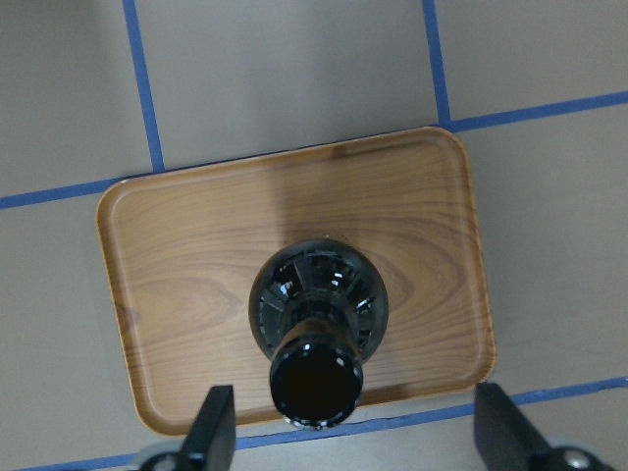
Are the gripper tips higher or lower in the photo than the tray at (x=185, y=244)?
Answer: Lower
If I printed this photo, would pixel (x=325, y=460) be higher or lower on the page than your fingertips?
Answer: Lower
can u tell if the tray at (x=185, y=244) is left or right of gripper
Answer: Left
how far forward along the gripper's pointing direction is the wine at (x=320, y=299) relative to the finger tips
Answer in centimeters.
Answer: 3.4 cm
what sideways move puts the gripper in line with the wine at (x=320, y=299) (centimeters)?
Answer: Left 1.1 cm
